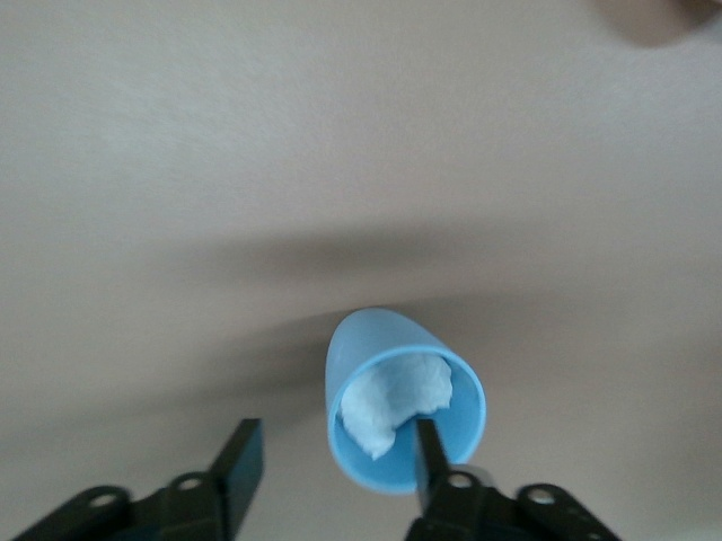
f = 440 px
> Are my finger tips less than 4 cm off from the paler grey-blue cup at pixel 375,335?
No
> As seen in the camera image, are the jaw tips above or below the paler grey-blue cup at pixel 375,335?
Below
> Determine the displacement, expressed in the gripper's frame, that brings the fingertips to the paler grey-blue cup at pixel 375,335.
Right 1.6 cm, up 2.3 cm, forward 7.8 cm
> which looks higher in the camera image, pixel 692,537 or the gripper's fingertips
The gripper's fingertips
